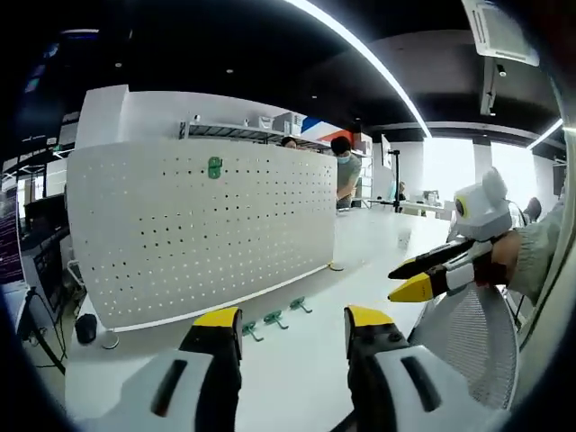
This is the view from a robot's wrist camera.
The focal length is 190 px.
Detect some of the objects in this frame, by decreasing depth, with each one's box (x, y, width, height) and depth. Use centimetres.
metal shelf: [188, 123, 178, 35], 208.1 cm
green hook: [290, 297, 22, 16], 41.9 cm
green hook: [264, 310, 25, 19], 36.3 cm
green hook: [208, 157, 14, 22], 34.2 cm
green hook: [242, 321, 22, 21], 32.4 cm
white pegboard: [68, 140, 269, 191], 29.7 cm

